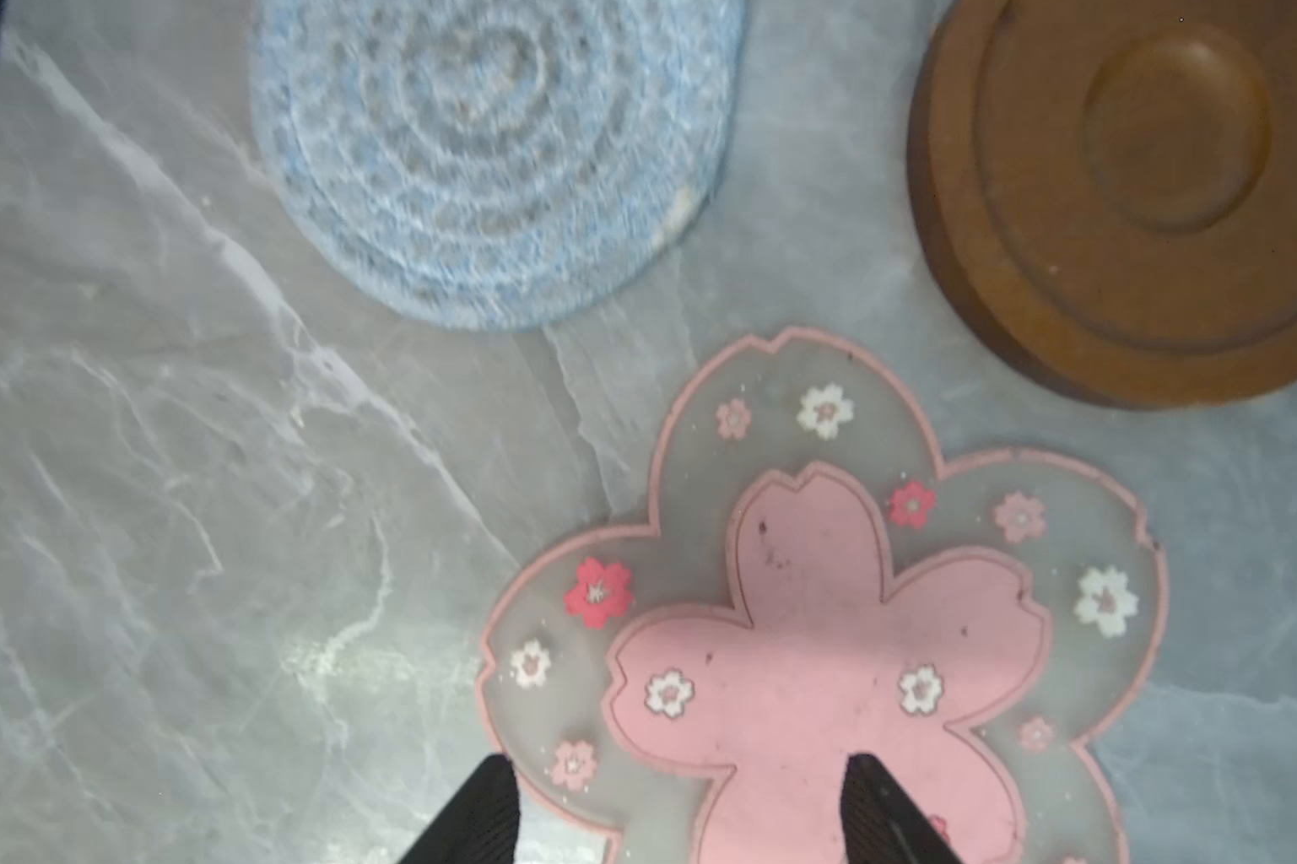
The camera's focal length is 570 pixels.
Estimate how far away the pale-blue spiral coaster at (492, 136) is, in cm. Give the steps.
Physical span ≈ 10.2 cm
Edges: (259, 149), (726, 149)
Span in the image = 726 − 259 = 467 px
Depth = focal length × physical span ÷ span in the image = 570 × 10.2 ÷ 467 = 12.4 cm
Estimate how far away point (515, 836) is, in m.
0.095
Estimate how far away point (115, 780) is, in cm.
13.2
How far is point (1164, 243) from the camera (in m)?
0.122
